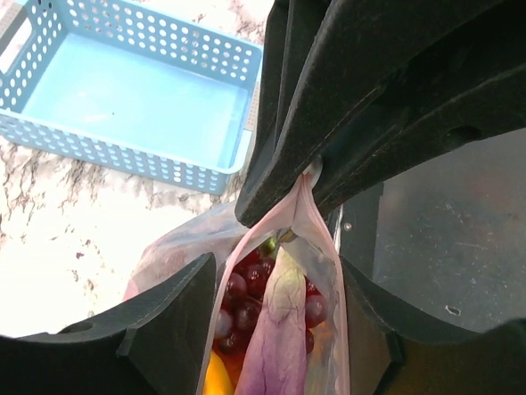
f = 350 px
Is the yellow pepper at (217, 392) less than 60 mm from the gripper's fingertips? nope
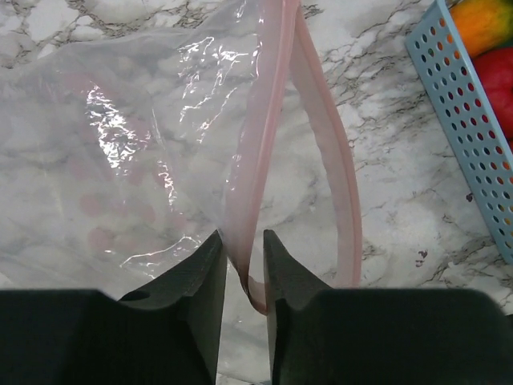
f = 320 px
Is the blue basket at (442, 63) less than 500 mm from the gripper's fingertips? yep
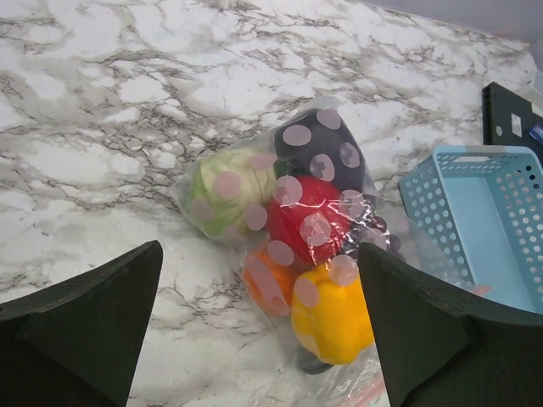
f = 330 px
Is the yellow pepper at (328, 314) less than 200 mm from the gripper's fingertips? yep
